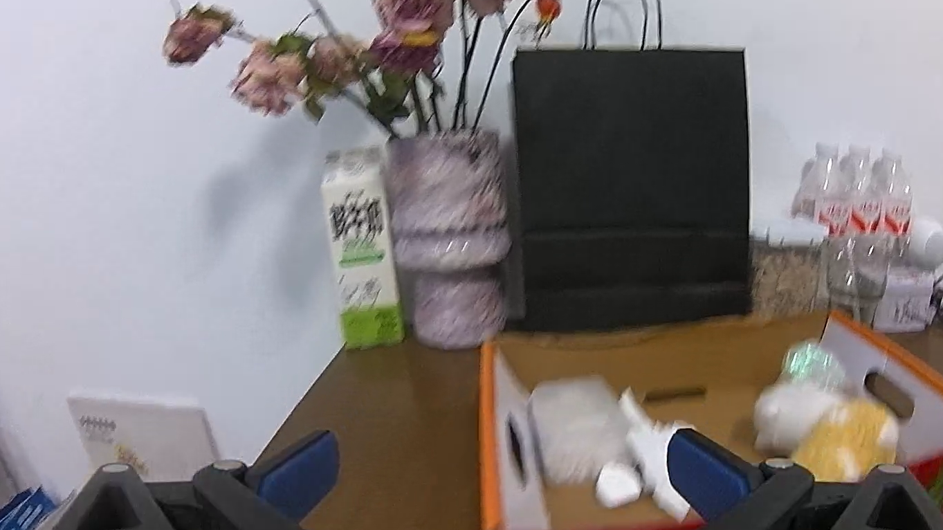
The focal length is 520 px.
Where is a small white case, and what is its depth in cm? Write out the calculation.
Position in the image: (615, 482)
Endpoints: (595, 491), (640, 476)
Apparent span = √((640 - 595)² + (491 - 476)²) = 47 px
Real span ≈ 3.1 cm
Distance = focal length · real span / apparent span = 520 · 3.1 / 47 = 34.3 cm
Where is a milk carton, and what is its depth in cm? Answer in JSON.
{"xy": [364, 252], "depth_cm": 58.3}
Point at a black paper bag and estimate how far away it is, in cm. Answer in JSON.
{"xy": [629, 183], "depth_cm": 52.8}
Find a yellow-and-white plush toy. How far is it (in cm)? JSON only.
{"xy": [827, 432], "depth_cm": 27.4}
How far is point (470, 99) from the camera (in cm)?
60.4
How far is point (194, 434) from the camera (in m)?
0.811
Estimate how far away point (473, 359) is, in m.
0.567
